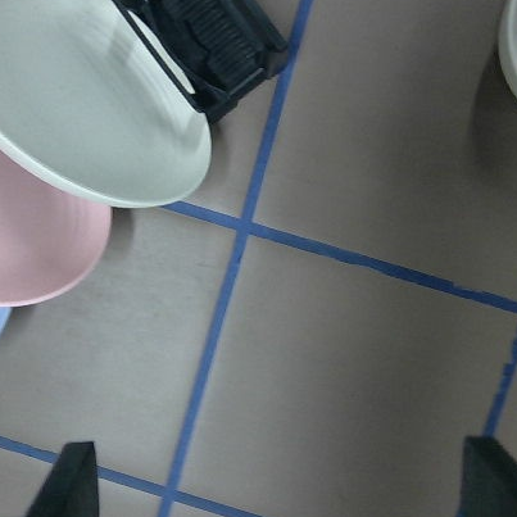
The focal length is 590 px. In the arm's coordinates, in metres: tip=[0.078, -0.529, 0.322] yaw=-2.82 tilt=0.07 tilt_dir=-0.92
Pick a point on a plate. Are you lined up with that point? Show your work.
Plate: at (48, 67)
Going straight down, the gripper lands at: (257, 290)
Gap right in the image ≈ -0.137 m
Gap up in the image ≈ 0.164 m
Image right, in the arm's axes = (cos(yaw), sin(yaw)) = (cos(-2.82), sin(-2.82)) = (-0.949, -0.316)
Image up, in the arm's axes = (-sin(yaw), cos(yaw)) = (0.316, -0.949)
Move = gap right × image right + gap up × image up = -0.137 × (-0.949, -0.316) + 0.164 × (0.316, -0.949) = (0.182, -0.112) m
New position = tip + move = (0.078, -0.529) + (0.182, -0.112) = (0.260, -0.641) m
Length of the move = √(0.182² + (-0.112)²) = 0.214 m
Lined up (within 0.02 m)? 0.214 ≥ 0.02, so no
